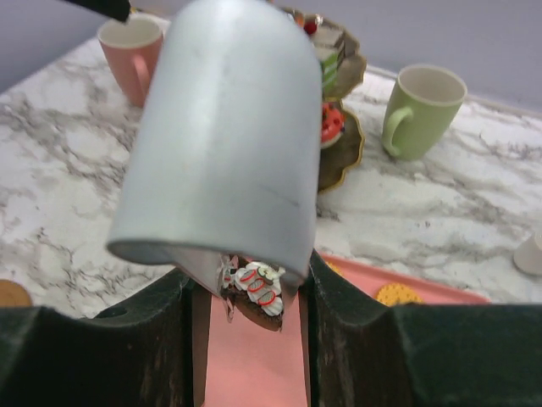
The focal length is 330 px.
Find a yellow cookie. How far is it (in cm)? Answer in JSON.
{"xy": [392, 294], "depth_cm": 32.5}
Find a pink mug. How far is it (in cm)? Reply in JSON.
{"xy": [119, 37], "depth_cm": 46.4}
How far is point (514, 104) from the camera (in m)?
0.547
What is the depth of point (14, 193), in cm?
39.7
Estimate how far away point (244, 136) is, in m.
0.081
